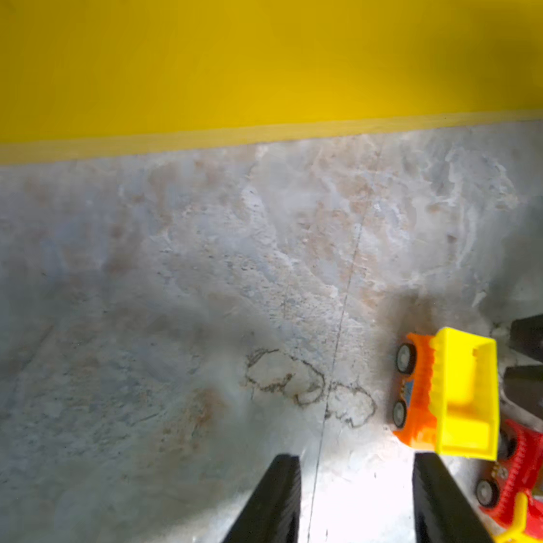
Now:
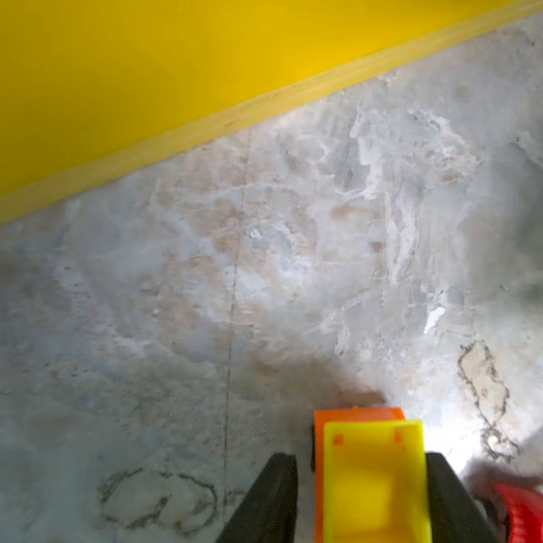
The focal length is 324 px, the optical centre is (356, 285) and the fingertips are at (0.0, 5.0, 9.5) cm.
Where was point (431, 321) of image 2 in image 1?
[477, 299]
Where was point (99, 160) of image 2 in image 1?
[293, 124]
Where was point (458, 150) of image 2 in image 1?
[508, 190]
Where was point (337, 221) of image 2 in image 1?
[428, 214]
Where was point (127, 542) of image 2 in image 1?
[259, 400]
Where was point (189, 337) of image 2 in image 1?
[324, 265]
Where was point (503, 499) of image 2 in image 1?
[513, 429]
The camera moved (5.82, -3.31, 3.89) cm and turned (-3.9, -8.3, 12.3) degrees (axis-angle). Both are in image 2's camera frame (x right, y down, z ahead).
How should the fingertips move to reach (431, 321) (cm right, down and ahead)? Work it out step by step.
In image 1: (477, 299)
Lens distortion: small
Without the rotation = (477, 299) rotated by (3.9, 8.3, -12.3) degrees = (532, 244)
Parallax in x = 532 - 431 = 101 px
Pixels from centre = 532 - 356 = 176 px
Depth = (focal length * move right - pixels from centre * move ahead) / parallax = (324 * 5.82 - 176 * 3.89) / 101 = (1885.68 - 684.64) / 101 = 1201.04 / 101 = 11.9 cm
Right of the camera = (x - centre x) * depth / focal length = (431 - 356) * 11.9 / 324 = 2.8 cm
Down from the camera = (y - centre y) * depth / focal length = (321 - 285) * 11.9 / 324 = 1.3 cm
From the fingertips = (right, down, depth) - fingertips = (2.8, 1.3, 11.9) - (0.0, 5.0, 9.5) = (2.8, -3.7, 2.4) cm
Between the fingers? no
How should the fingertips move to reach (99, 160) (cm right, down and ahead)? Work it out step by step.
In image 1: (293, 124)
Lens distortion: small
Without the rotation = (293, 124) rotated by (3.9, 8.3, -12.3) degrees = (304, 113)
Parallax in x = 304 - 99 = 205 px
Pixels from centre = 304 - 356 = -52 px
Depth = (focal length * move right - pixels from centre * move ahead) / parallax = (324 * 5.82 - (-52) * 3.89) / 205 = (1885.68 - (-202.28)) / 205 = 2087.96 / 205 = 10.2 cm
Right of the camera ~ -8.1 cm
Down from the camera ~ -3.7 cm
From the fingertips = (right, down, depth) - fingertips = (-8.1, -3.7, 10.2) - (0.0, 5.0, 9.5) = (-8.1, -8.7, 0.7) cm
Between the fingers? no
